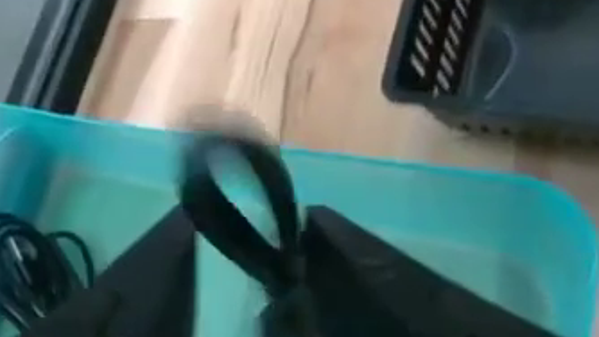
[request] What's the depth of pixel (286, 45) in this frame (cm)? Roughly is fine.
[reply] roughly 28 centimeters
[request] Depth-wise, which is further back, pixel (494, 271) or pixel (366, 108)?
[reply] pixel (366, 108)
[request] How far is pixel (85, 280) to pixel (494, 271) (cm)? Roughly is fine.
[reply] roughly 18 centimeters
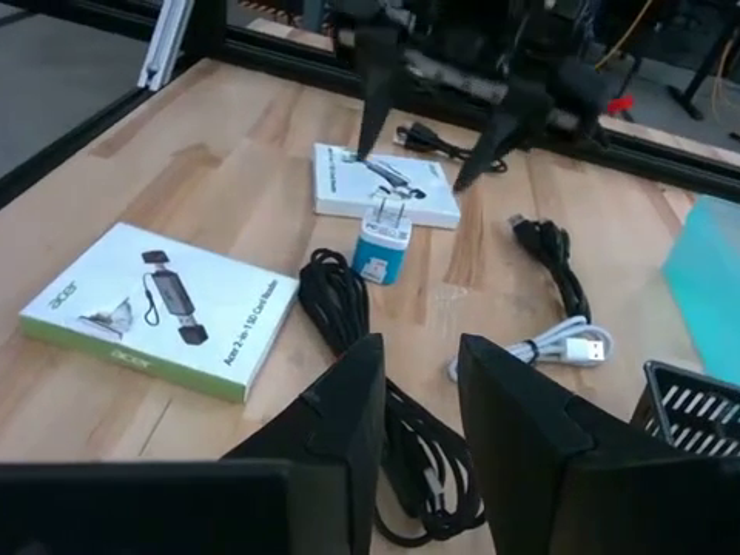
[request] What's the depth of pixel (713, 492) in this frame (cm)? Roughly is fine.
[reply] roughly 4 centimeters
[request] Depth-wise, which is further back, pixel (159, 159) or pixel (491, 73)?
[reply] pixel (159, 159)
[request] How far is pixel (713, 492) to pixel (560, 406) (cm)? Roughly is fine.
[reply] roughly 4 centimeters
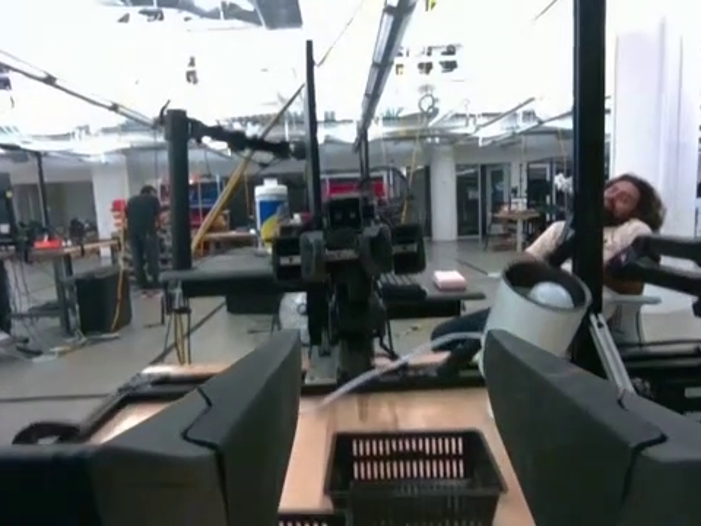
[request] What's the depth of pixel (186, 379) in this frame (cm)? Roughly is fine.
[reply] roughly 76 centimeters
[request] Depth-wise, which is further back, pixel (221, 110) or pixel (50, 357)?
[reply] pixel (221, 110)
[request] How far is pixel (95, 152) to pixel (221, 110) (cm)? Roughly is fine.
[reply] roughly 124 centimeters
